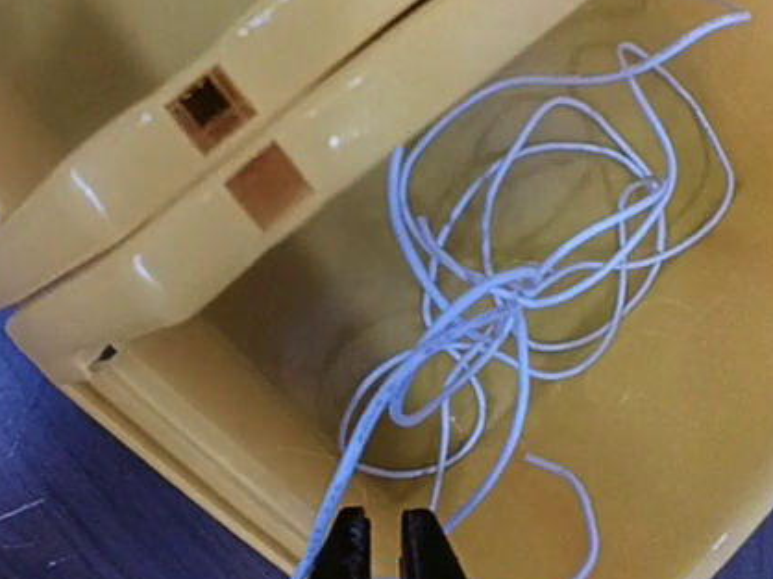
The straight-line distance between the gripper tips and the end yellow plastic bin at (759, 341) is 10 cm.
